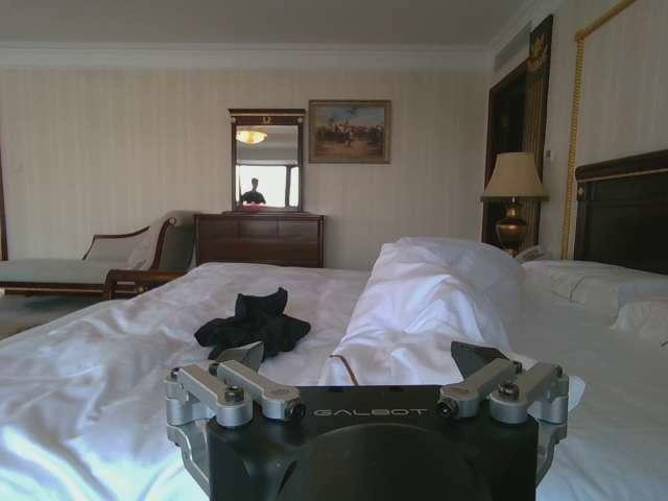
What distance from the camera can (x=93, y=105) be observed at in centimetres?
399.4

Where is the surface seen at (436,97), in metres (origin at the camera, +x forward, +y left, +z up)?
(3.937, -0.973, 1.524)

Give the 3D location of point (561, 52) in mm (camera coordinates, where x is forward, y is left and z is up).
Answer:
(2618, -1448, 1308)

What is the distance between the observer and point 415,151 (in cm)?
399.6

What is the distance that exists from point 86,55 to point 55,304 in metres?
2.391

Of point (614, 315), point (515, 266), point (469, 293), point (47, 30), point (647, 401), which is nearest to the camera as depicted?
point (469, 293)

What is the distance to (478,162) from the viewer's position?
399.4 cm

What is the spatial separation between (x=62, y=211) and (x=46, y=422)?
4.283 metres

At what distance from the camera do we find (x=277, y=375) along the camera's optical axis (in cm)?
79.0

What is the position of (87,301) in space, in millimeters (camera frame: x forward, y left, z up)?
(3807, 2311, -419)

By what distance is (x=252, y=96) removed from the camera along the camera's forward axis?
13.010ft

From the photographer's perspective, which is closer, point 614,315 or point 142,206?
point 614,315

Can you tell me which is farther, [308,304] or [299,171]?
[299,171]

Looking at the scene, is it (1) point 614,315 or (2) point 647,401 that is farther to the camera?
(1) point 614,315

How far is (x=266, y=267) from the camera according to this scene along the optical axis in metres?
2.011

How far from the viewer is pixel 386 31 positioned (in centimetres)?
357.5

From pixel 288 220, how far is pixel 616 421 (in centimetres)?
310.2

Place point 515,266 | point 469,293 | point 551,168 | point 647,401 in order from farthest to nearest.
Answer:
point 551,168 → point 515,266 → point 647,401 → point 469,293

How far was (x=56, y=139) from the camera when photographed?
4.032 metres

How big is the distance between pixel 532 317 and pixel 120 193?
3.993 meters

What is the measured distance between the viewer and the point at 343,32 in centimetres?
360.5

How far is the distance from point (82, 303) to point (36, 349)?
3356 millimetres

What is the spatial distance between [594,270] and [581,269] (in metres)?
0.053
